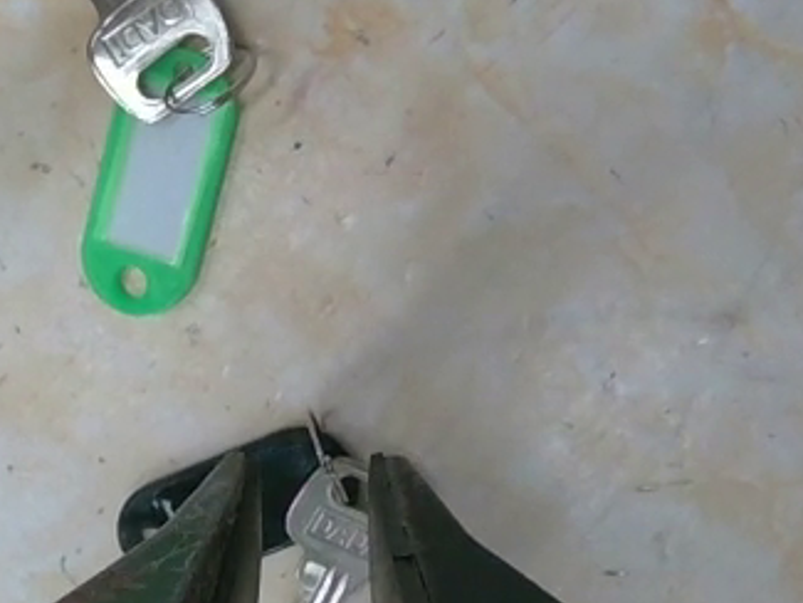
Tapping the key at x=149, y=11 on its right edge sends it which way, away from the centre or toward the centre of the image?
away from the centre

Which way should the camera pan to push the green tag at x=154, y=208 further from the centre of the view, right or left?
right

Suppose the photo is turned upside down. Does the green tag at x=154, y=208 end up nearer the top than the key at x=149, y=11?
yes

